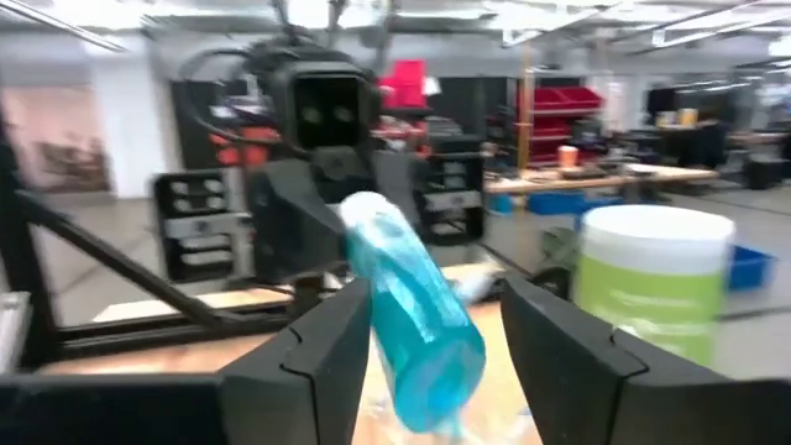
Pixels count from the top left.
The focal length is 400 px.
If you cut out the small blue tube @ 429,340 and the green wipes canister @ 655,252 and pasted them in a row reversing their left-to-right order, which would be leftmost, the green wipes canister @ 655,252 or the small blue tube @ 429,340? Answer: the green wipes canister
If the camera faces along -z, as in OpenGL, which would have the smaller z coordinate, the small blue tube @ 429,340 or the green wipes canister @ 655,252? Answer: the green wipes canister
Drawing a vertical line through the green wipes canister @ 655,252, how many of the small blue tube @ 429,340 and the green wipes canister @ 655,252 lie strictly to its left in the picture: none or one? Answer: one
